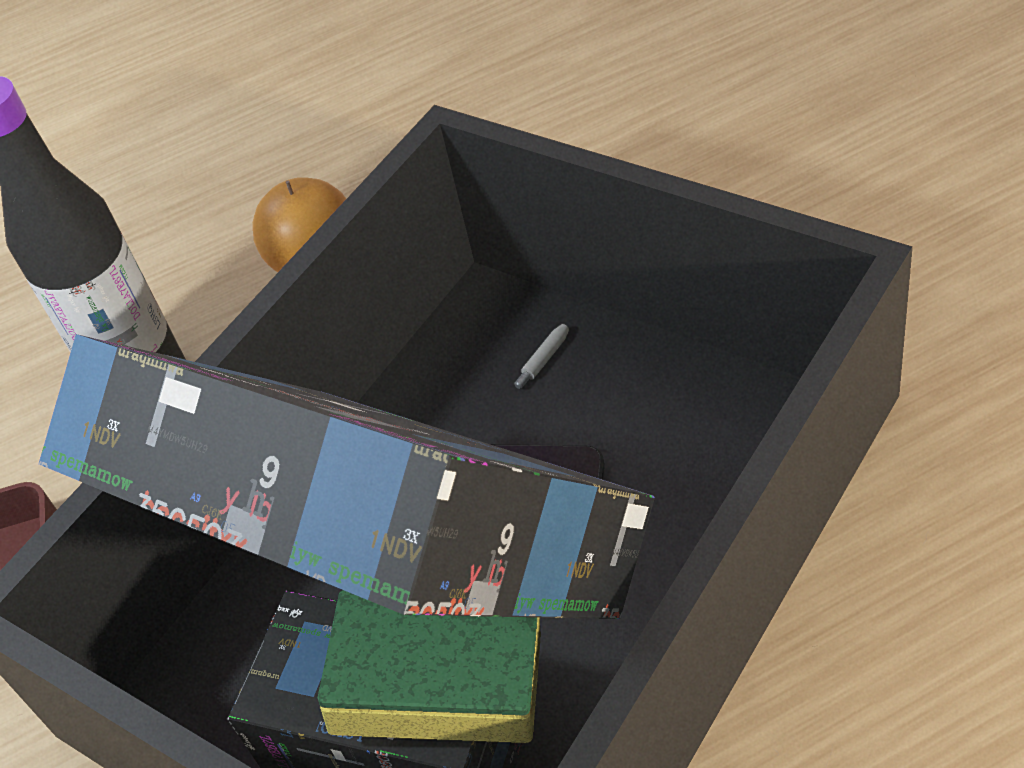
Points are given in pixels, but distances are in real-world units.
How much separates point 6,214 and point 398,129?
13.09 inches

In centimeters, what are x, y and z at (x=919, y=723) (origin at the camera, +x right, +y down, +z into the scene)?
(19.6, 16.3, 66.9)

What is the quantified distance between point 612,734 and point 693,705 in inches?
3.74

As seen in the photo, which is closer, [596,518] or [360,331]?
[596,518]

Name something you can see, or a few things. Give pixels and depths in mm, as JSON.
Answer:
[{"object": "sponge", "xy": [429, 674], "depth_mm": 598}, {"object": "box", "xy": [346, 489], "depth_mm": 506}]

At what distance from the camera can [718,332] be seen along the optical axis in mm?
824

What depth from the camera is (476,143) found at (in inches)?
32.32

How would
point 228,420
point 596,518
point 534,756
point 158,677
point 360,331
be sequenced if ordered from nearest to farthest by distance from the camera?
1. point 228,420
2. point 596,518
3. point 534,756
4. point 158,677
5. point 360,331

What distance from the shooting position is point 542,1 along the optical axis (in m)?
1.095

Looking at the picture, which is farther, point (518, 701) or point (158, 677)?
point (158, 677)

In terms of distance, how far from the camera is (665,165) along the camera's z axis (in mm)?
951

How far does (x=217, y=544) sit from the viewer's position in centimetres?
77.9

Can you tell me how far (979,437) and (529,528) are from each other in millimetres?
341

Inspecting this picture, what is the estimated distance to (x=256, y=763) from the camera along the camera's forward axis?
2.319 feet

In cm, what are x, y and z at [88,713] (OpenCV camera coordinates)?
(-18.9, 14.7, 62.0)

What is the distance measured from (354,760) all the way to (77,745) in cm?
17.4

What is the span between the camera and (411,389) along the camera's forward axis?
2.796ft

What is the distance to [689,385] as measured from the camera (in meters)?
0.820
